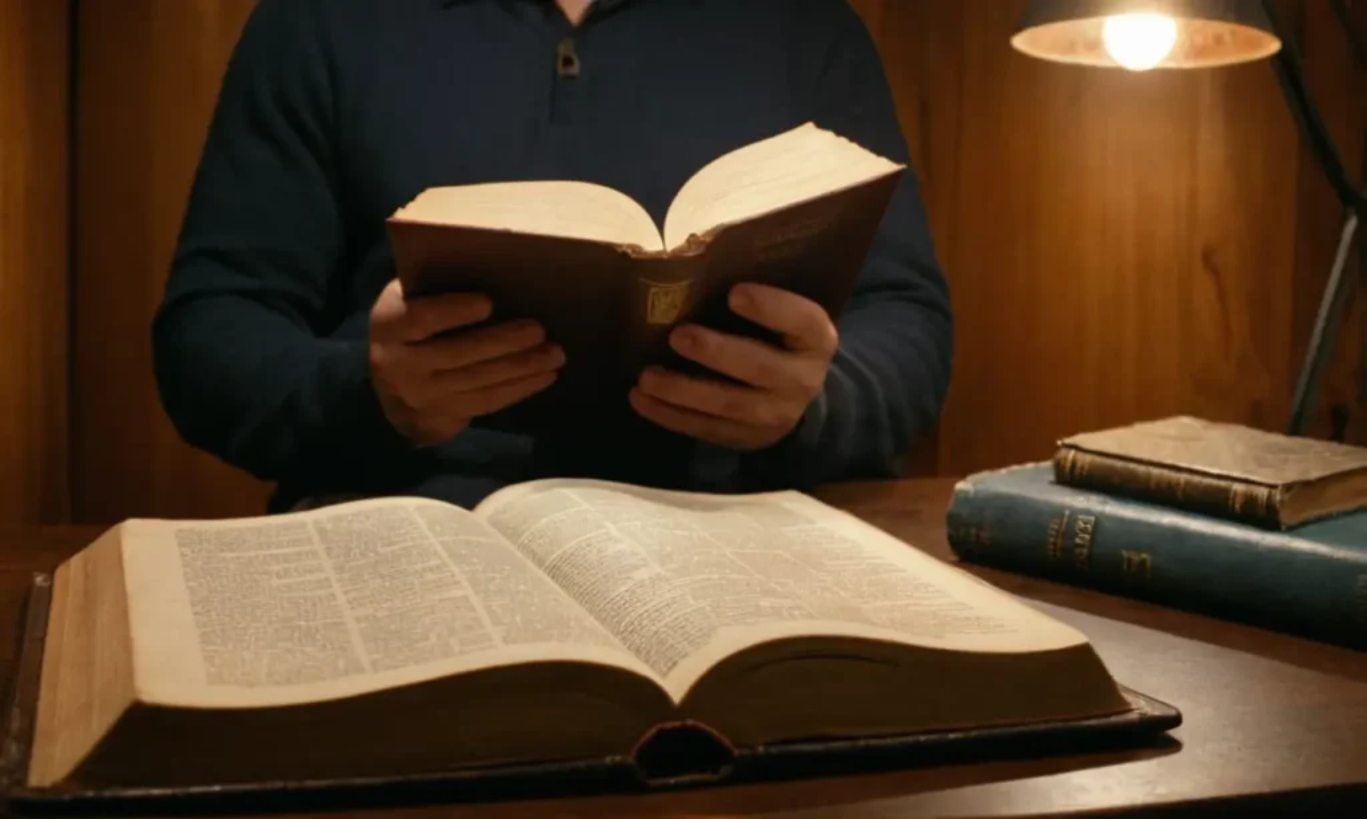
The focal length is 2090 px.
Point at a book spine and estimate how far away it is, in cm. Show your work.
Location: (1170, 486)
Endpoints: (1055, 462), (1278, 511)
Apparent size = √((1278 - 1055)² + (511 - 462)²) = 228 px
Actual size ≈ 12.1 cm
Distance from the camera = focal length · actual size / apparent size = 2090 · 12.1 / 228 = 110.9 cm
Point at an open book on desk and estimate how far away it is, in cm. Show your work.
Location: (529, 643)
Endpoints: (46, 651), (1160, 708)
Apparent size = √((1160 - 46)² + (708 - 651)²) = 1115 px
Actual size ≈ 47.4 cm
Distance from the camera = focal length · actual size / apparent size = 2090 · 47.4 / 1115 = 88.8 cm
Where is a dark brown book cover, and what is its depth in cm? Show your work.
Location: (638, 286)
Endpoints: (405, 294), (868, 248)
Apparent size = √((868 - 405)² + (294 - 248)²) = 465 px
Actual size ≈ 24.9 cm
Distance from the camera = focal length · actual size / apparent size = 2090 · 24.9 / 465 = 111.9 cm
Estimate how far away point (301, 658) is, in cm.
86.2
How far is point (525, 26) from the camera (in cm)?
154.3
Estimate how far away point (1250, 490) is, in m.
1.066
